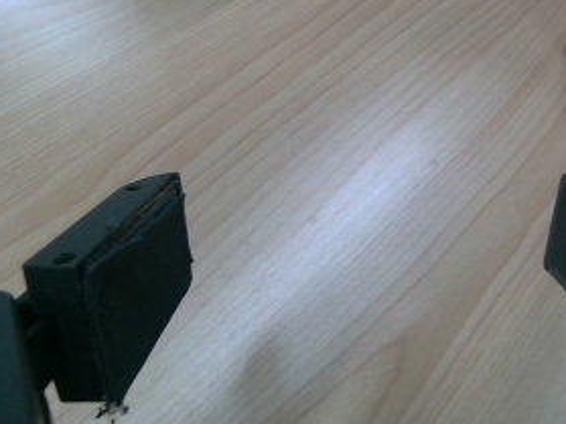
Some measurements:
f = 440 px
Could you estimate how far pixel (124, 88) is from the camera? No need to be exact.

About 8 inches

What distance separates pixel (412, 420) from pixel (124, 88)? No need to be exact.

About 7 inches

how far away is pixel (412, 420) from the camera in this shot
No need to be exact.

About 5 inches

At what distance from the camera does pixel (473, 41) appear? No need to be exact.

About 8 inches

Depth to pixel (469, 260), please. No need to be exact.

About 6 inches

